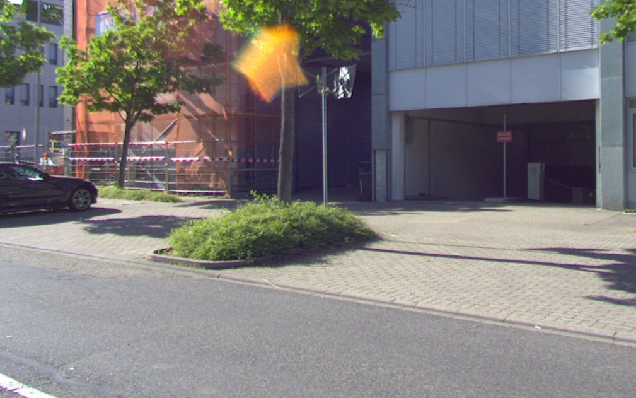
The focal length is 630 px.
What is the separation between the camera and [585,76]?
15726 mm

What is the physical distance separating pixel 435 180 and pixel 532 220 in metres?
8.36

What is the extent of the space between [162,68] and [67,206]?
23.7 ft

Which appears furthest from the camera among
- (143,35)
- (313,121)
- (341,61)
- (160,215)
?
(313,121)

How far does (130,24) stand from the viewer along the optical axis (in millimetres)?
22369

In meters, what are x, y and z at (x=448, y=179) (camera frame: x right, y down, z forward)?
(4.83, -0.72, 23.07)

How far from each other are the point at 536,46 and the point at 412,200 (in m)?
6.56

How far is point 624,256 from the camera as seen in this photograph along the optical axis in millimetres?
9229

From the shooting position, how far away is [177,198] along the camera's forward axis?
79.2ft

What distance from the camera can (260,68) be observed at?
78.5ft

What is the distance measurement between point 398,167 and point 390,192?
2.62 feet

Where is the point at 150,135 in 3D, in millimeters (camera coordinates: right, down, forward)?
(-6590, -2475, 25054)

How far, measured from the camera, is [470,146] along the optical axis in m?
24.5

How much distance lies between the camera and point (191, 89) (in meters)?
21.0

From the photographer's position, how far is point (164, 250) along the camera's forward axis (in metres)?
11.0

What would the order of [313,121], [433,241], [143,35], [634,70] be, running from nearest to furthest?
[433,241] → [634,70] → [143,35] → [313,121]

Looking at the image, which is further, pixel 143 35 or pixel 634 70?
pixel 143 35

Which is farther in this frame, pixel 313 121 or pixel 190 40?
pixel 313 121

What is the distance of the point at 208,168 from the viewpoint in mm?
22674

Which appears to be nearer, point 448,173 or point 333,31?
point 333,31

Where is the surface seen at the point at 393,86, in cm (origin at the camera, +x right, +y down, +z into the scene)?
(234, -341, 1924)

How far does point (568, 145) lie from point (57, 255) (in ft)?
78.0

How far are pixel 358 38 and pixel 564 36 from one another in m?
7.68
